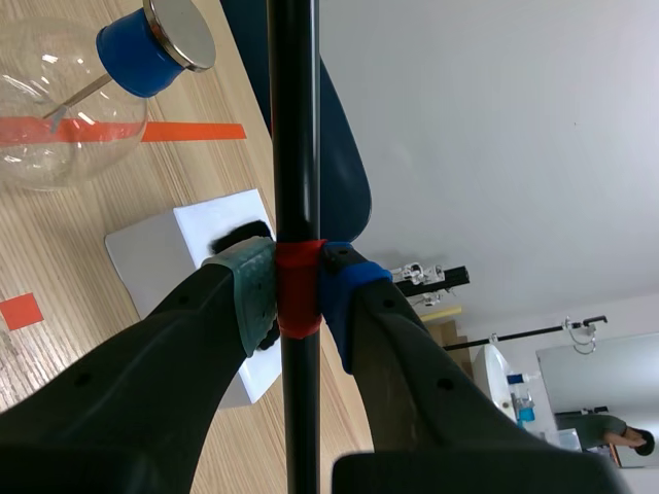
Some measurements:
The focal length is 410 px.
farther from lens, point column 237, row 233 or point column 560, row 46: point column 560, row 46
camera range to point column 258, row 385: 0.311 metres
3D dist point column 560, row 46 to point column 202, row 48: 1.214 metres
